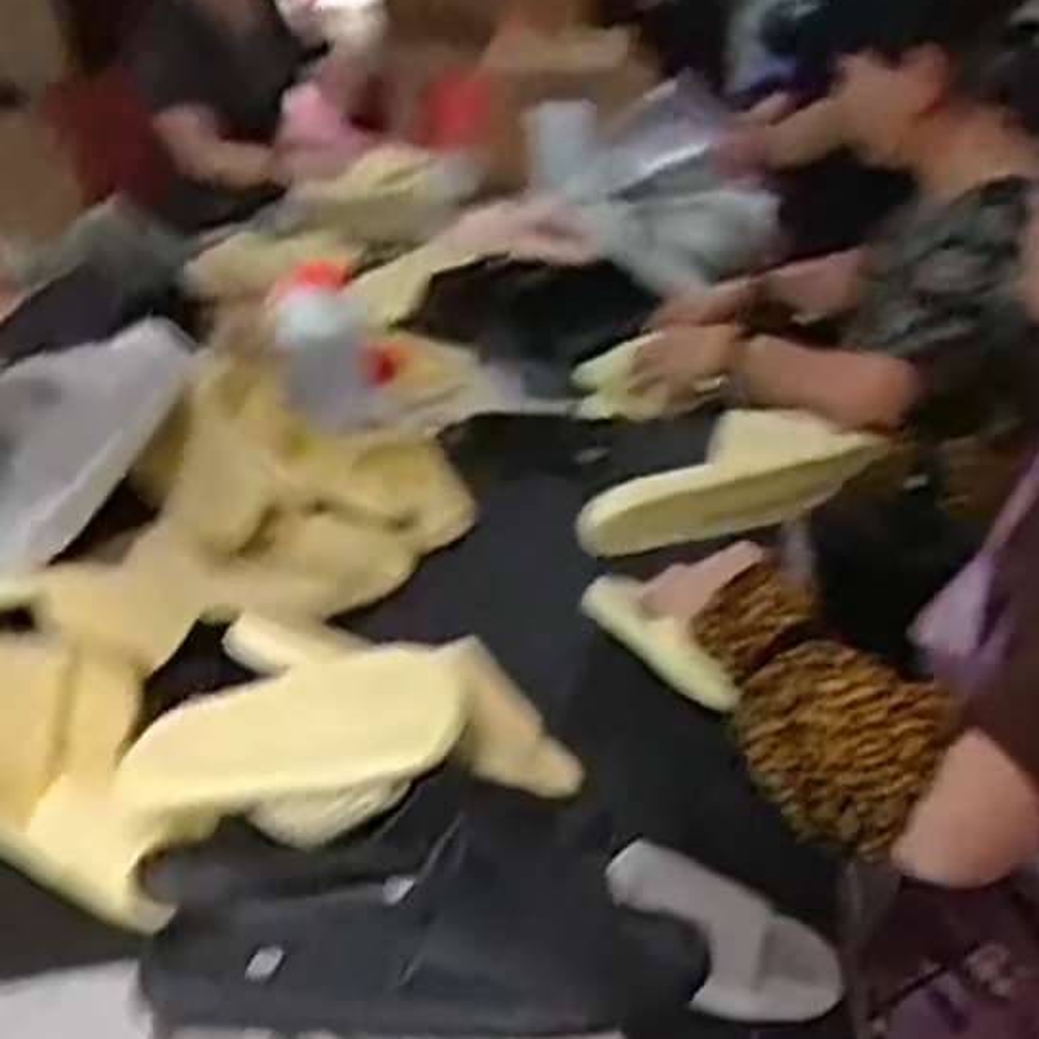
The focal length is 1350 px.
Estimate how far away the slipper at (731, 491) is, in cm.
117.2
